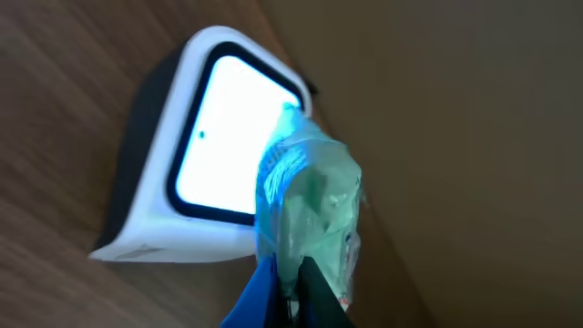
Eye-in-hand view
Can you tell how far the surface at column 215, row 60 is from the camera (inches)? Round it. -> about 5 inches
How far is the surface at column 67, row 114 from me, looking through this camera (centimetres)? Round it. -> about 16 centimetres
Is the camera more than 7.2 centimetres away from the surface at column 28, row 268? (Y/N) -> Y
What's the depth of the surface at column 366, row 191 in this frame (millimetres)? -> about 384 millimetres
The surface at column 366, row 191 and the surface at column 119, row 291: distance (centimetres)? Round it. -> about 29 centimetres
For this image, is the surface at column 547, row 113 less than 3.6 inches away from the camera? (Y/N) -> N
